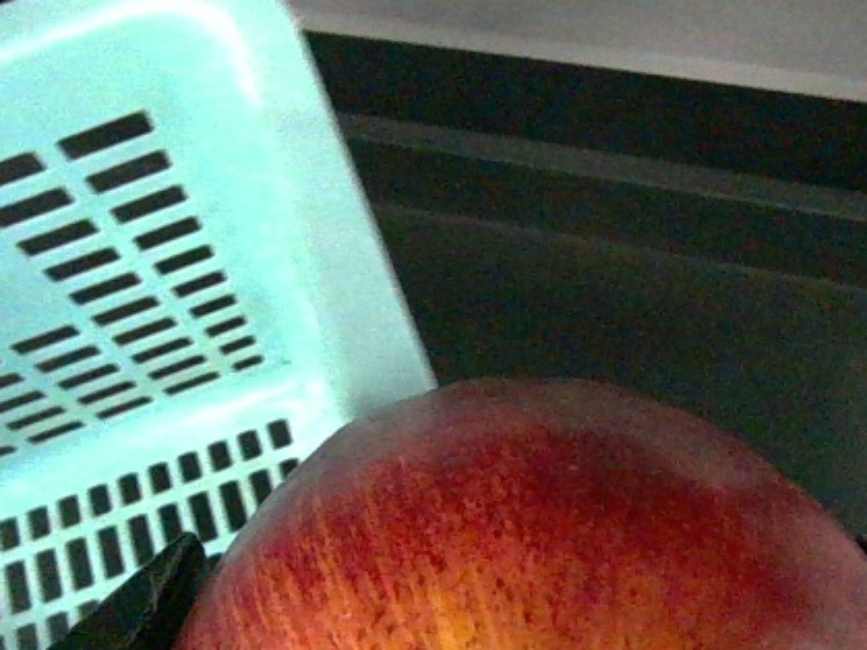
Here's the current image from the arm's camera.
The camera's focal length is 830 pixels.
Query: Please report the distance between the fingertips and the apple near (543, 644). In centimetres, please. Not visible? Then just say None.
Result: 3.9
